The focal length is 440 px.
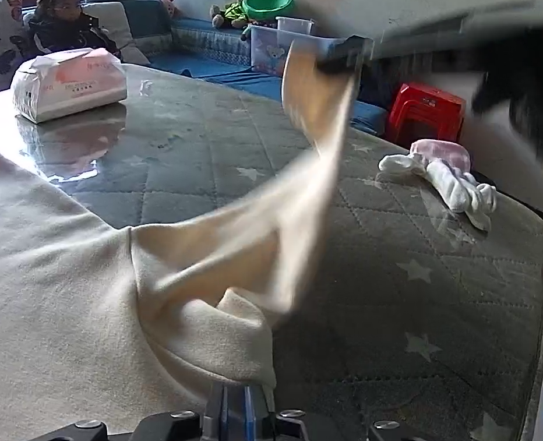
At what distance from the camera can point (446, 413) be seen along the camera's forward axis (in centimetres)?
18.0

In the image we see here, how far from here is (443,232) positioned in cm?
33.3

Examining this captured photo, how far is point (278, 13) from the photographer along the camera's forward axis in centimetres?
203.7

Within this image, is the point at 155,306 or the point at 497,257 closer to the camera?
the point at 155,306

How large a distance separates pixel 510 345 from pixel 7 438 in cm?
26.9

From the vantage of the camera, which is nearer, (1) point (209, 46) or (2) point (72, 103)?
(2) point (72, 103)

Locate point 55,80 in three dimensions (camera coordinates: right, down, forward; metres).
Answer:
(-0.229, -0.162, 0.416)

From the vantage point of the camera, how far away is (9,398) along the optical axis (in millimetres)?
143

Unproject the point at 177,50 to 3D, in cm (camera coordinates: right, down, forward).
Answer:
(-52.4, -101.9, 238.8)

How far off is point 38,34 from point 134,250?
1840 mm

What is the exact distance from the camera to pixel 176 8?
2.458m

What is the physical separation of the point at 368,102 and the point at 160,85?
4.938 ft

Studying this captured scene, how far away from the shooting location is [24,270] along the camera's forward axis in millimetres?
209

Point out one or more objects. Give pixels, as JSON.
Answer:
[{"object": "sleeve", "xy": [291, 219]}]

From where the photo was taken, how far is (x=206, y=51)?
2.276 m

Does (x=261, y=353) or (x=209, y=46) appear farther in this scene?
(x=209, y=46)

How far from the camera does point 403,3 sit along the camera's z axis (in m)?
1.846
